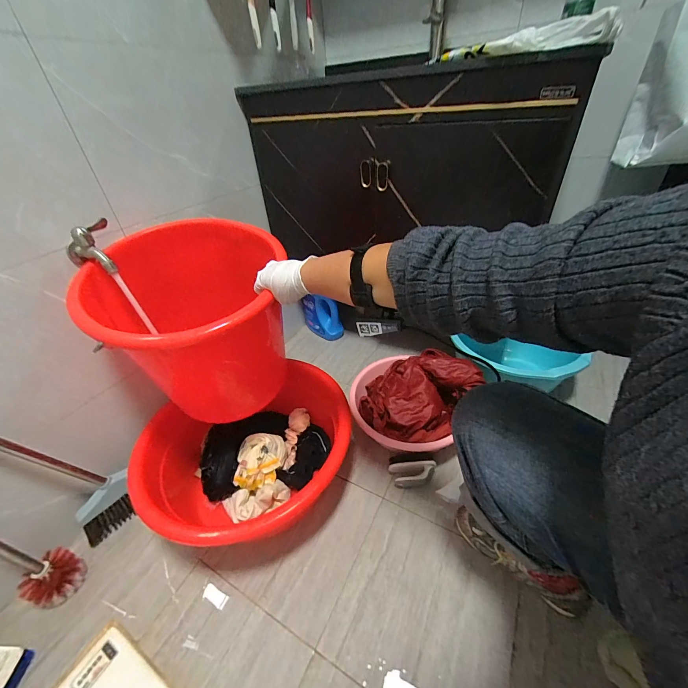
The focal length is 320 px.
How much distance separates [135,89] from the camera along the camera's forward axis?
613 mm

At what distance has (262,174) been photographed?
35.07 inches

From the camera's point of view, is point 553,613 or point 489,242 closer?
point 489,242

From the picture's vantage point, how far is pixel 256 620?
57.7cm

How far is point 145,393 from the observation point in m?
0.773

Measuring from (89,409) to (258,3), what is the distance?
0.954 metres

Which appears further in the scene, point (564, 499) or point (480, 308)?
point (564, 499)

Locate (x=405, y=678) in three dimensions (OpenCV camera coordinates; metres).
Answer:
(0.099, 0.539, 0.509)

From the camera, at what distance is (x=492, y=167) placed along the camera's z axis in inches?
26.60

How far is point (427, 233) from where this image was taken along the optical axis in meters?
0.329

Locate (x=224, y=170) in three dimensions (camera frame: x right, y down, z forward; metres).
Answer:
(-0.307, -0.444, 0.810)

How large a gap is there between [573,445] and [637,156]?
73.9cm

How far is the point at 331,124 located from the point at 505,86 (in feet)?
1.177

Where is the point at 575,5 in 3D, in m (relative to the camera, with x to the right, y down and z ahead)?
(0.517, -0.755, 0.706)

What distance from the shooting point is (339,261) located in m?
0.436

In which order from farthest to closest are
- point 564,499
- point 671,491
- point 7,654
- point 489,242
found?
1. point 7,654
2. point 564,499
3. point 489,242
4. point 671,491

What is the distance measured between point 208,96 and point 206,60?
0.063 meters

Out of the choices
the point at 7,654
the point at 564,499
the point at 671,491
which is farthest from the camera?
the point at 7,654

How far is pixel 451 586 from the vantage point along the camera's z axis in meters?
0.596

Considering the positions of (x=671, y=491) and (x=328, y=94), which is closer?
(x=671, y=491)

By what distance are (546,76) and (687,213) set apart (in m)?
0.534

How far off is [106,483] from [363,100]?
99.0cm

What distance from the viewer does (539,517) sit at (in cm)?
36.5
